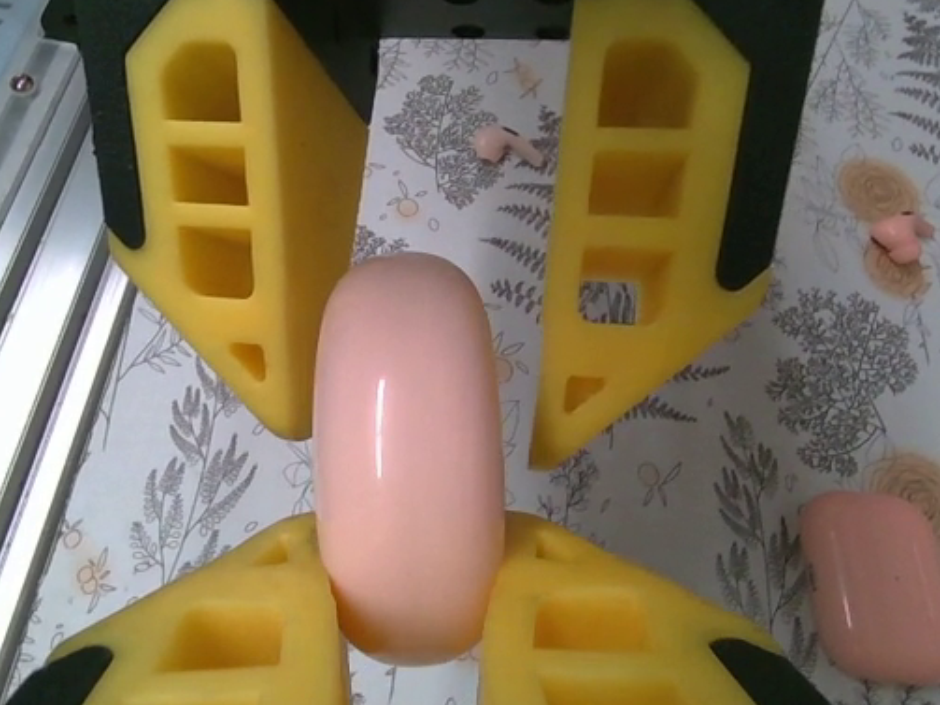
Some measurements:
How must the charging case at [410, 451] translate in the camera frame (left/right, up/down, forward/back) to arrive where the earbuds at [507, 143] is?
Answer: 4.7 centimetres to the right, 7.9 centimetres up and 25.2 centimetres forward
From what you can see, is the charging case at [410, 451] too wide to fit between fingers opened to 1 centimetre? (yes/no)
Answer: Yes
